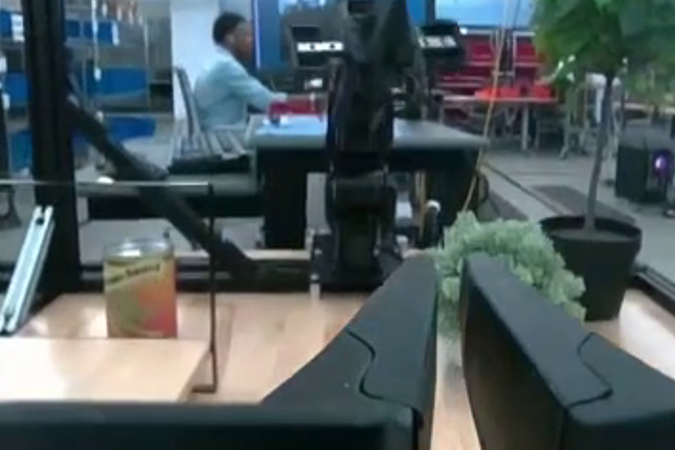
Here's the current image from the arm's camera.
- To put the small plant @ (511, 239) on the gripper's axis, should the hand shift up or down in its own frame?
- Shift down.
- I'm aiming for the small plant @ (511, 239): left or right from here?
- The small plant @ (511, 239)? right.
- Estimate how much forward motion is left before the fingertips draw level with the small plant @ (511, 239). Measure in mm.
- Roughly 384 mm.
